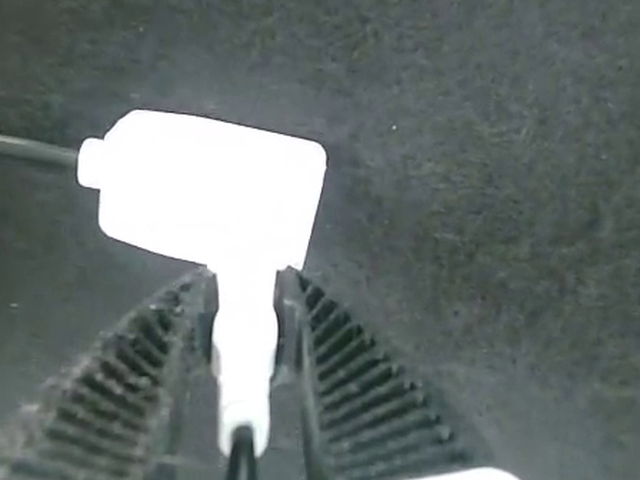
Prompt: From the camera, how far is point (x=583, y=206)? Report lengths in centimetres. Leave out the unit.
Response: 16

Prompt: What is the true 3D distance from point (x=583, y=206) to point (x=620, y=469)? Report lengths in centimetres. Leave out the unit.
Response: 10

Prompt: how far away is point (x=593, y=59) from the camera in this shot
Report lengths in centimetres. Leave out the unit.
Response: 15

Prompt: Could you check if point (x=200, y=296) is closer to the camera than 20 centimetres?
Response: yep

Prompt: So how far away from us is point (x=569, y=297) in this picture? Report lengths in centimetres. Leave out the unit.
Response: 18

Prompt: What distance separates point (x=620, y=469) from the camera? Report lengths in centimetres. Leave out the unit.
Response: 21

